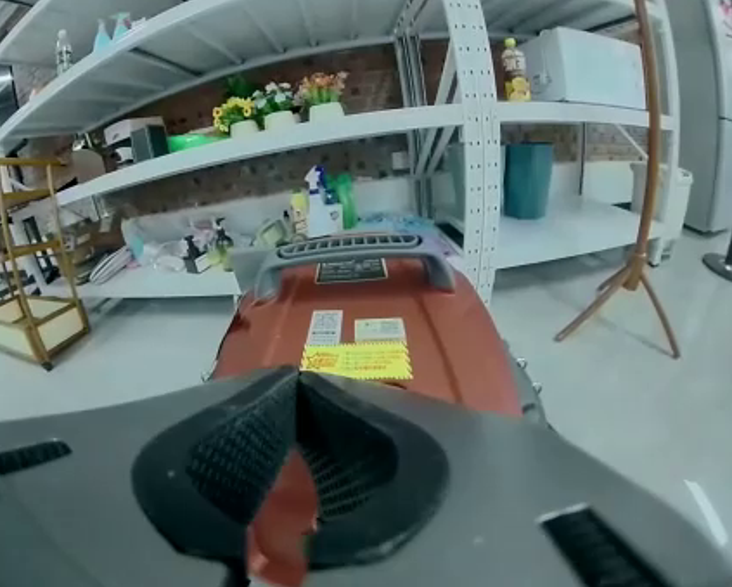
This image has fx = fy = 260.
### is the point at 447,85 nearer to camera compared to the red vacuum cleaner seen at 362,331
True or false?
false

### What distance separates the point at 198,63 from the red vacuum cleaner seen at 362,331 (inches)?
51.4 inches

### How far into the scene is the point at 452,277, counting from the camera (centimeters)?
19.2 centimeters

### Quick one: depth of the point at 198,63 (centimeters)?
68.9 centimeters

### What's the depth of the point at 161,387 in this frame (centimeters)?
61.7 centimeters

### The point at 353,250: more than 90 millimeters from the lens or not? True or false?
true

